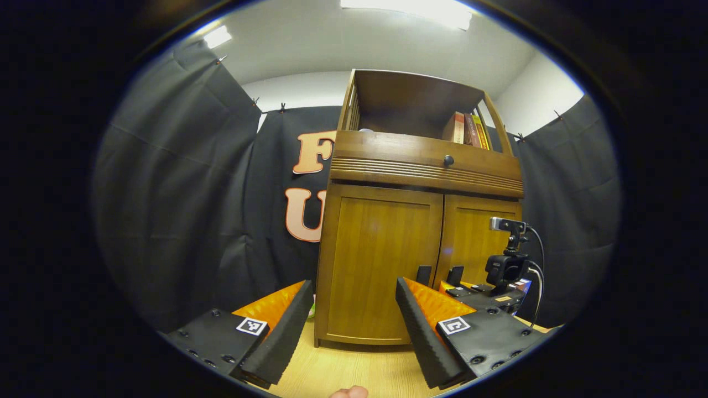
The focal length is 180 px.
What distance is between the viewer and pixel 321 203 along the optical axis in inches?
35.57

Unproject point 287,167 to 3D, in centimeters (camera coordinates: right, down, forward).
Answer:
(-38.3, -24.0, 96.6)

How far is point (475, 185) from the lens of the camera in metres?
0.370

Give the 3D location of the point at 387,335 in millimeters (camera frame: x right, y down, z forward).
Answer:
(97, 418, 355)

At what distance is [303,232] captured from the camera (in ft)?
2.945

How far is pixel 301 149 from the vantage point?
38.13 inches

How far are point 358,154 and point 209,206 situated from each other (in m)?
0.762

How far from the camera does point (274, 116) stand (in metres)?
1.027

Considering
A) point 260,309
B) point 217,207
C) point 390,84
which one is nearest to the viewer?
point 260,309

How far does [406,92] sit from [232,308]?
1.560m

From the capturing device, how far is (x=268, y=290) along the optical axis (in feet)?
2.927

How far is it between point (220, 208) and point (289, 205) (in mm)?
387

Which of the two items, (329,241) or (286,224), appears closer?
(329,241)

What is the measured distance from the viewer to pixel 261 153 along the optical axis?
0.962 metres

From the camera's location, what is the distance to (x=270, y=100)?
1230mm

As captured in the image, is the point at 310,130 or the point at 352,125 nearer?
the point at 352,125

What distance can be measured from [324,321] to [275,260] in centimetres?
68.7

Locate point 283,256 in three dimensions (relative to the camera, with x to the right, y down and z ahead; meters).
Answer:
(-0.402, 0.351, 0.928)

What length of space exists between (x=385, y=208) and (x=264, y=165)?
874 millimetres

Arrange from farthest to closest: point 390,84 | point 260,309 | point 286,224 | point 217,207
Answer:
point 286,224
point 217,207
point 390,84
point 260,309

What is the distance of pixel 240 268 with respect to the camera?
0.787 m

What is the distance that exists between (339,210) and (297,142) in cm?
78.7
